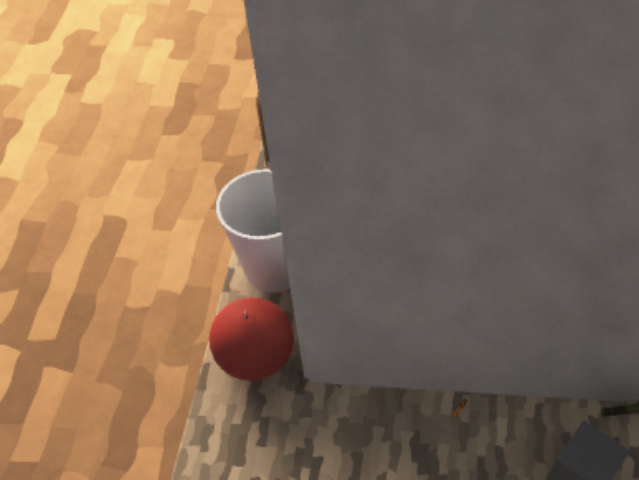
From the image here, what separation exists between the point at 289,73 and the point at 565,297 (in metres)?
0.264

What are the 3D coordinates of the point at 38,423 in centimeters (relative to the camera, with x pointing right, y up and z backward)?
(-50.7, -33.4, -138.6)

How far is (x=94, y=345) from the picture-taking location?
148.2 cm

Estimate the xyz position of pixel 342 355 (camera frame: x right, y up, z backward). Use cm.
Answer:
(2.0, -9.8, -62.7)

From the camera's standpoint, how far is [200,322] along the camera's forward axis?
59.06 inches

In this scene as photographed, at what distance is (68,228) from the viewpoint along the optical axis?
5.484 ft

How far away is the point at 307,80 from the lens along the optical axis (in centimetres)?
40.0

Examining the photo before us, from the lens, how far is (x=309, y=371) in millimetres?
656

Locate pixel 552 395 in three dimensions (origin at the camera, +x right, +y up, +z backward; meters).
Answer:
(0.207, -0.138, -0.644)

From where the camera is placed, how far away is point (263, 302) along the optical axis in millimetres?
655

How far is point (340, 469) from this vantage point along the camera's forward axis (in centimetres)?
62.0

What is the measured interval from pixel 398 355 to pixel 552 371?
13.1 cm

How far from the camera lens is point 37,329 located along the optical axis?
151.4 cm

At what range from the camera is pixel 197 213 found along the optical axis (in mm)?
1678
